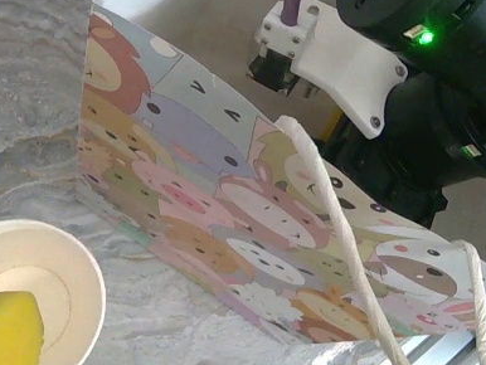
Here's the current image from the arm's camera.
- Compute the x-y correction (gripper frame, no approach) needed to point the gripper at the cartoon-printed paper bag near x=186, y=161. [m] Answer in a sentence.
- The gripper should go 0.037 meters left and 0.036 meters down.
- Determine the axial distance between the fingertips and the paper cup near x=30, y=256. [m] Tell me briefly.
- 0.181 meters or so.
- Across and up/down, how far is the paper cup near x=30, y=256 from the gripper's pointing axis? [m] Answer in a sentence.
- The sideways and vertical offset from the gripper's axis to the paper cup near x=30, y=256 is 0.152 meters left and 0.136 meters down.
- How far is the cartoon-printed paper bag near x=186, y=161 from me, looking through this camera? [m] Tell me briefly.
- 0.225 meters.
